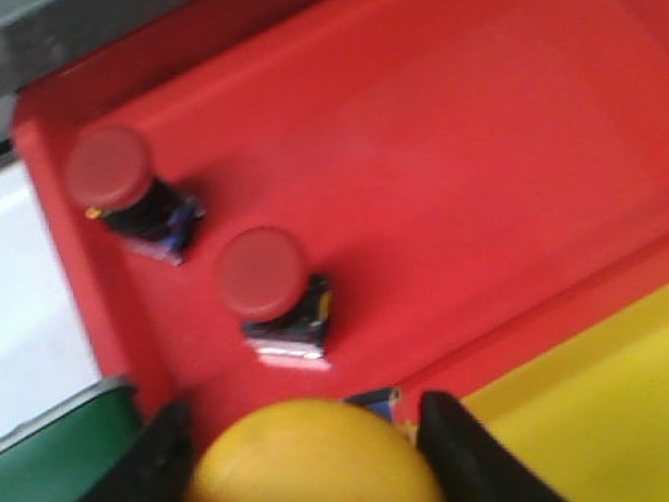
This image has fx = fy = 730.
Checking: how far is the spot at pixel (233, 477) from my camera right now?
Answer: 91 mm
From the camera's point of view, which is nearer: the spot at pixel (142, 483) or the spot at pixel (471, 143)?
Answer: the spot at pixel (142, 483)
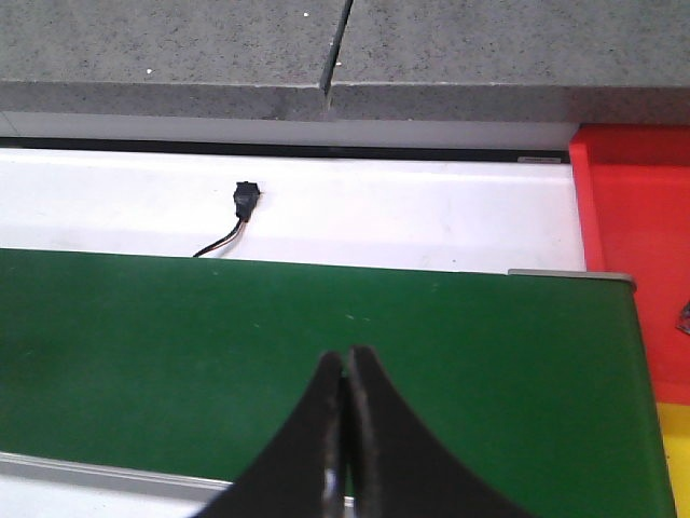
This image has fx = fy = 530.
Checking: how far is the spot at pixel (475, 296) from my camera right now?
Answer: 348 mm
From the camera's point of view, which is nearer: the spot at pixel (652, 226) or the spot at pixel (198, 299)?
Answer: the spot at pixel (198, 299)
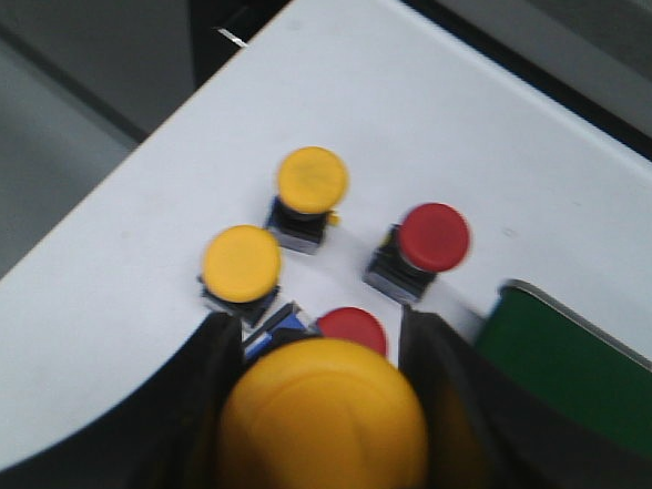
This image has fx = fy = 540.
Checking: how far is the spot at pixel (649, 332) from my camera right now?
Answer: 356 mm
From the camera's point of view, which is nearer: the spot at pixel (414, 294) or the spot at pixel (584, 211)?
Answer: the spot at pixel (414, 294)
